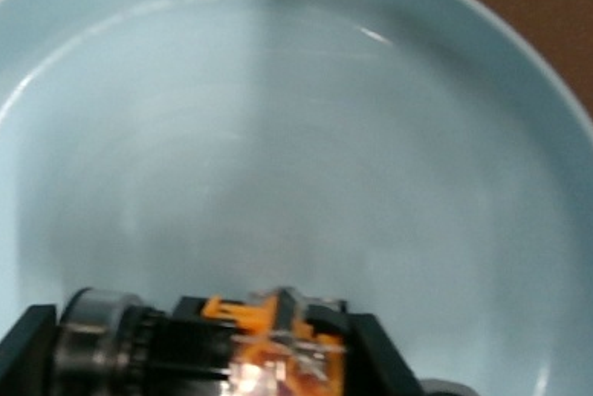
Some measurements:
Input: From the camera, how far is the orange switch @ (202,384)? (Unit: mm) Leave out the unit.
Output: 121
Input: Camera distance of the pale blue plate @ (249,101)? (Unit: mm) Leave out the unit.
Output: 148
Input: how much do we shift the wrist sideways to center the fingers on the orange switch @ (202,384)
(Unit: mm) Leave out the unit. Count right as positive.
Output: 3
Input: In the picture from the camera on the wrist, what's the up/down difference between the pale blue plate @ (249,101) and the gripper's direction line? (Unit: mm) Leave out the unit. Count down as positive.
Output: -69
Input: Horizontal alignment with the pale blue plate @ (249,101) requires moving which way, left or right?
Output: right
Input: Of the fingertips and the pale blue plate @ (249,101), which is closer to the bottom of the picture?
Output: the fingertips
